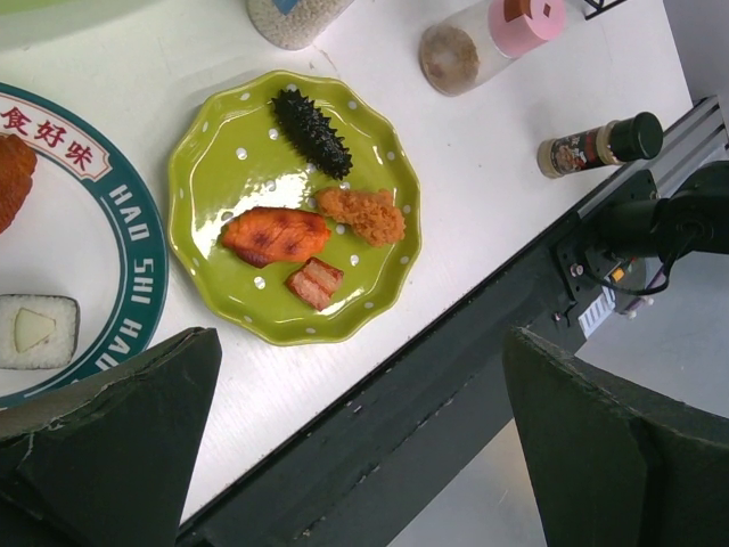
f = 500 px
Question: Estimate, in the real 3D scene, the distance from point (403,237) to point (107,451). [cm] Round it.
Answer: 31

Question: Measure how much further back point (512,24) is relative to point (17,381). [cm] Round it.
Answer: 7

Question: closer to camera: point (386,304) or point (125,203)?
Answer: point (125,203)

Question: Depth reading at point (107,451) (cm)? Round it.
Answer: 9

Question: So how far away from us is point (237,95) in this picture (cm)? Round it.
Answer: 33

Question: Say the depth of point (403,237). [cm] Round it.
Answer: 38

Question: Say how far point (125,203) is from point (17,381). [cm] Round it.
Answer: 12

